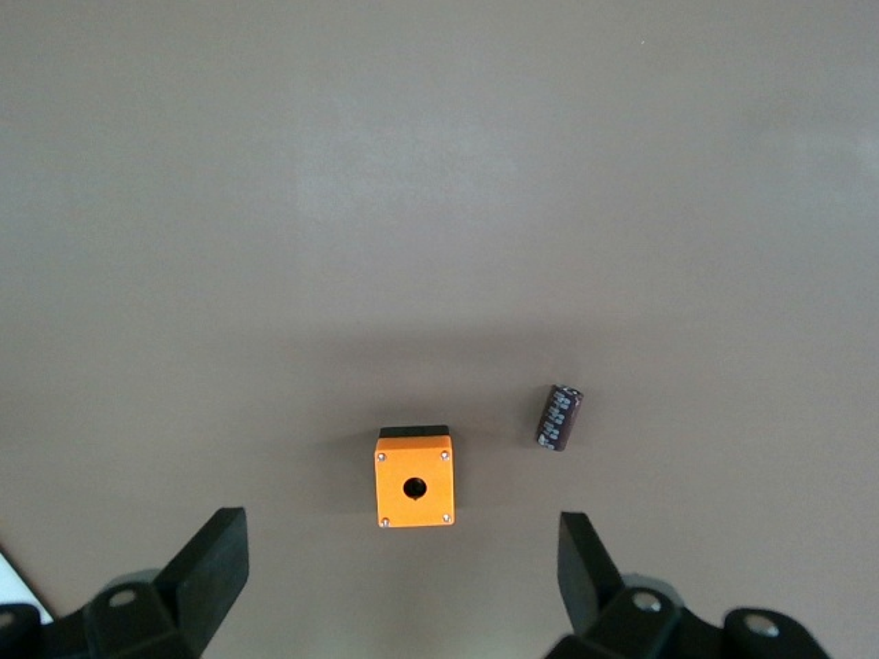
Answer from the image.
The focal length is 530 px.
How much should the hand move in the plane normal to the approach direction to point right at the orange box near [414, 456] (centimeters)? 1.3 cm left; 9.2 cm down.
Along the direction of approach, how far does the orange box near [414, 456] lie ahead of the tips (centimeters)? 31.6 cm.
